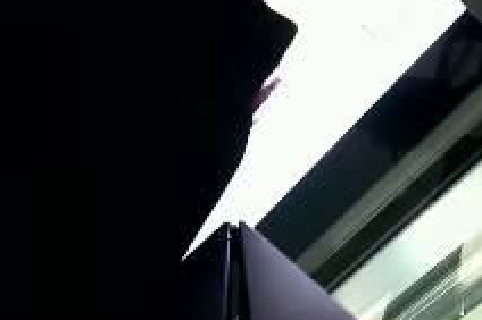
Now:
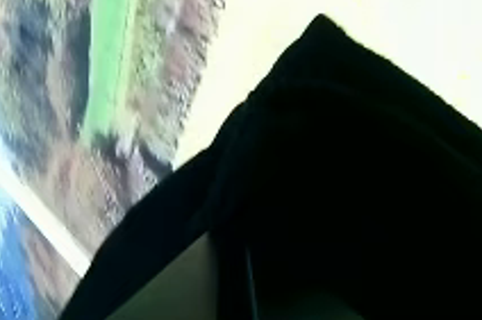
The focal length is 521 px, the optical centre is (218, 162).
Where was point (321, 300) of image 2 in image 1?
on the gripper
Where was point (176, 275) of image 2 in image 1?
on the gripper
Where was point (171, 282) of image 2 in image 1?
on the gripper
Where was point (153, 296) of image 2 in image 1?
on the gripper
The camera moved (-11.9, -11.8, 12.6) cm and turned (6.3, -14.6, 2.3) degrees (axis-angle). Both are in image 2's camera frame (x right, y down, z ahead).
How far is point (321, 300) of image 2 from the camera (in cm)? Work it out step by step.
In image 1: it moves with the camera, so can't triangulate
Depth by eye ≈ 10.7 cm
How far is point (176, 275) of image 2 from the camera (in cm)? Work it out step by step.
In image 1: it moves with the camera, so can't triangulate
Depth by eye ≈ 12.7 cm
